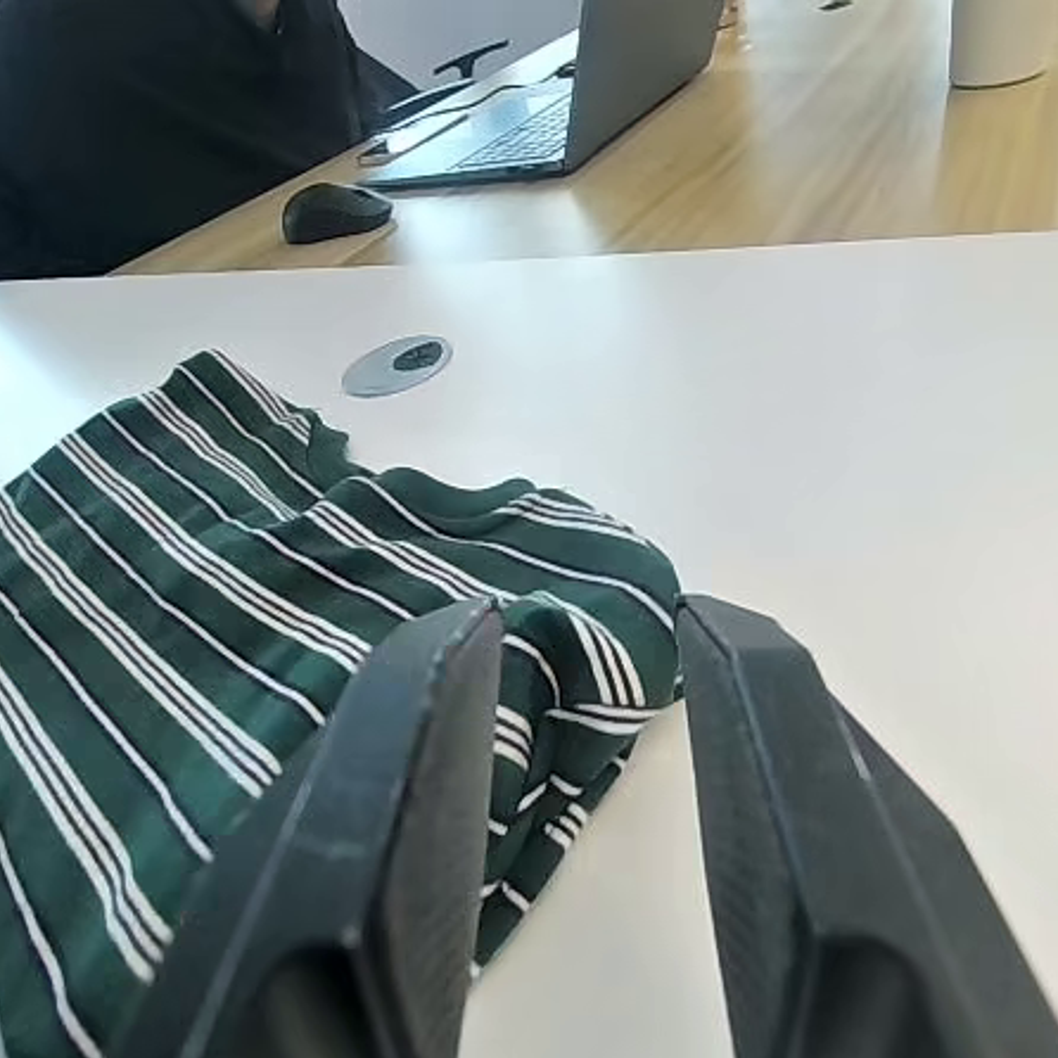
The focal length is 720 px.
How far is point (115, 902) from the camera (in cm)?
16.8
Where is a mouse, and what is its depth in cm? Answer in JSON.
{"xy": [335, 217], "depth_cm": 59.6}
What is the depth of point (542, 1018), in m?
0.139
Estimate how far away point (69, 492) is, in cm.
30.6
